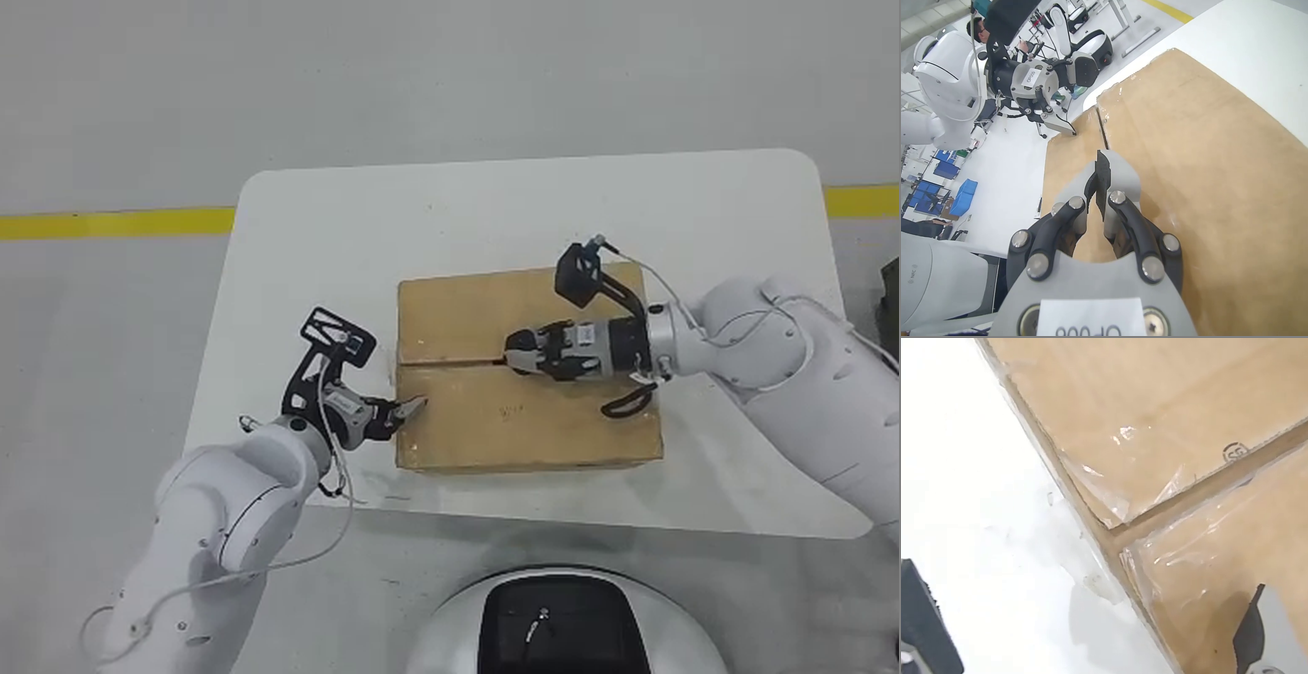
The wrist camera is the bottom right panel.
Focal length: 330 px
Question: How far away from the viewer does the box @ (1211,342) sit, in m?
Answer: About 0.155 metres.

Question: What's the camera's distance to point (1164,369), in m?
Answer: About 0.152 metres.

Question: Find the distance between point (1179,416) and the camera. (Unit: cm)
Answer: About 14.6 centimetres.

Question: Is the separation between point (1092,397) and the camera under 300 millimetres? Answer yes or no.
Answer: Yes.

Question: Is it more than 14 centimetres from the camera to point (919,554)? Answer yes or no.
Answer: Yes.

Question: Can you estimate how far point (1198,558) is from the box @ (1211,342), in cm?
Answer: About 9.3 centimetres.

